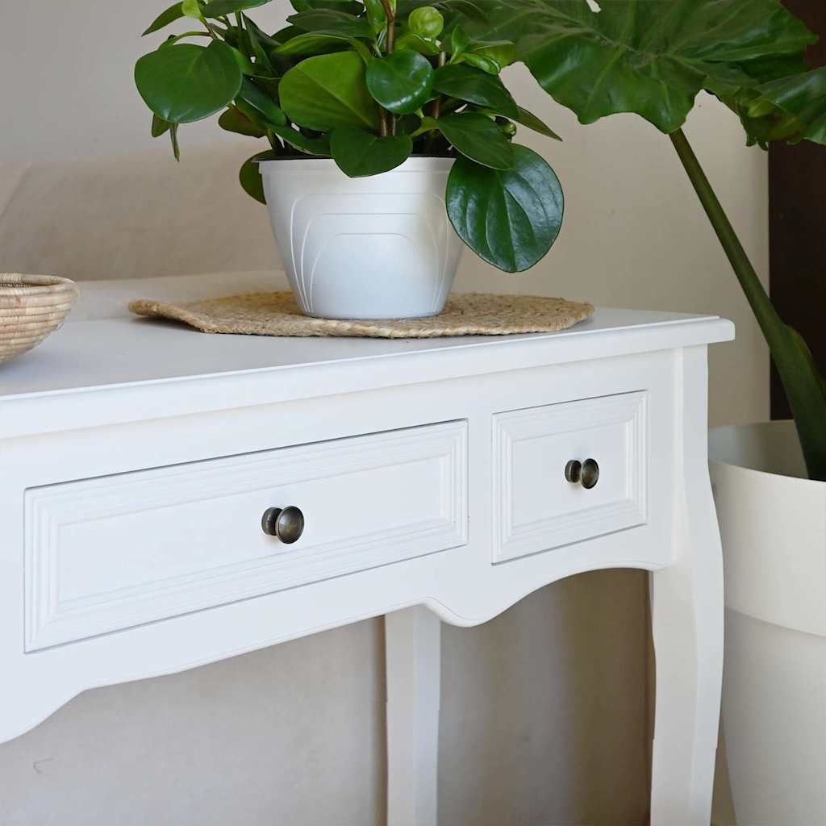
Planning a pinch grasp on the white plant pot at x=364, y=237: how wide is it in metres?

0.16m

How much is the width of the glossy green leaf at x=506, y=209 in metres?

0.09m

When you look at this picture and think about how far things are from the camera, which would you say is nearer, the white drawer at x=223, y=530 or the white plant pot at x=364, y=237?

The white drawer

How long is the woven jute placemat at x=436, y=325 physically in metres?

0.37m

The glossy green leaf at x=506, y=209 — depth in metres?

1.27m

